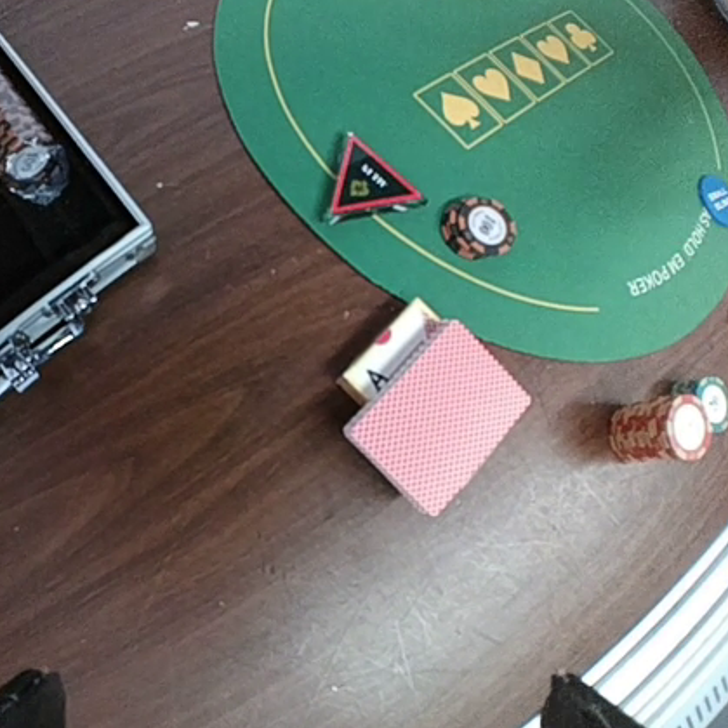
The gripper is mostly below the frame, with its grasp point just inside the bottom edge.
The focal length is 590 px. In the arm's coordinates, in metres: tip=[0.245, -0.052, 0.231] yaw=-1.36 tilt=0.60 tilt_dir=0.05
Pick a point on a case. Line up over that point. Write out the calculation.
Case: at (6, 299)
Going straight down, the gripper lands at: (255, 573)
Gap right in the image ≈ -0.136 m
Gap up in the image ≈ 0.142 m
Image right, in the arm's axes = (cos(yaw), sin(yaw)) = (cos(-1.36), sin(-1.36)) = (0.209, -0.978)
Image up, in the arm's axes = (-sin(yaw), cos(yaw)) = (0.978, 0.209)
Move = gap right * image right + gap up * image up = -0.136 * (0.209, -0.978) + 0.142 * (0.978, 0.209) = (0.110, 0.163) m
Goal = tip + move = (0.245, -0.052) + (0.110, 0.163) = (0.355, 0.111) m
Distance to move = sqrt(0.110^2 + 0.163^2) = 0.197 m
Already lined up (within 0.02 m)? 0.197 >= 0.02, so no
